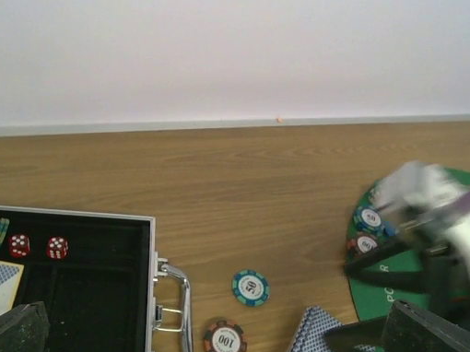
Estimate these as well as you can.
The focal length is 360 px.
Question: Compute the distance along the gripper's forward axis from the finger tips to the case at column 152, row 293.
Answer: Estimated 0.184m.

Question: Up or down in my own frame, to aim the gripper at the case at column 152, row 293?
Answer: The gripper should go down.

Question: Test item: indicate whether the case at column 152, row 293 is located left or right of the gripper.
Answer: Confirmed: left.

